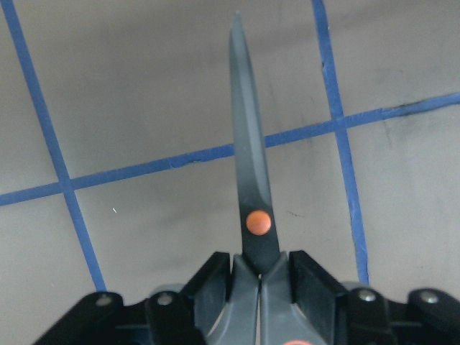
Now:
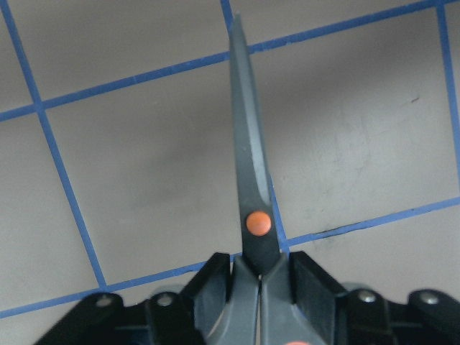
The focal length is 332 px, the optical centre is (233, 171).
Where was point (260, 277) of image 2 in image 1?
moved
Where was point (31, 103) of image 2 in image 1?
out of view
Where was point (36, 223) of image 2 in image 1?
out of view
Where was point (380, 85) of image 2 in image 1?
out of view
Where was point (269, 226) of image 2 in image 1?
moved
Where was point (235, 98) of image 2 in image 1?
moved
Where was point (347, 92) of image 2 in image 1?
out of view
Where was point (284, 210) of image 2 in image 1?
[344, 55]
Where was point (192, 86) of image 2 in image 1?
out of view
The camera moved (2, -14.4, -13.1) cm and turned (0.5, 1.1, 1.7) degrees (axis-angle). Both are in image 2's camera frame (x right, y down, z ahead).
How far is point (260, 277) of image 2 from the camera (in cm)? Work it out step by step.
Same point in image 1: it moved, so can't triangulate
Depth ≈ 13.4 cm
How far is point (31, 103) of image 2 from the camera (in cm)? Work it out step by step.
Same point in image 1: out of view, so can't triangulate
Depth ≈ 39.1 cm
